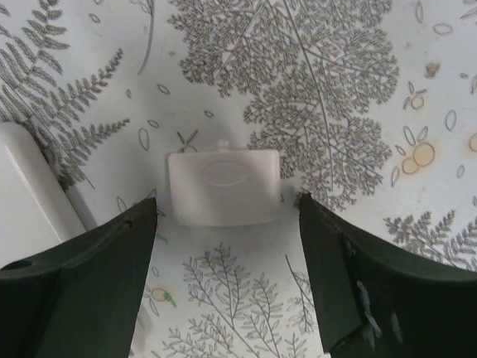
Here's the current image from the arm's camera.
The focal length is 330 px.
To grasp the small white cover at (231, 187), what opening width is needed? Reply in plain English. To grasp the small white cover at (231, 187), the gripper must open about 5 cm.
Could you estimate how far the small white cover at (231, 187) is from the camera? Reply in plain English. The photo places the small white cover at (231, 187) at a depth of 15 cm.
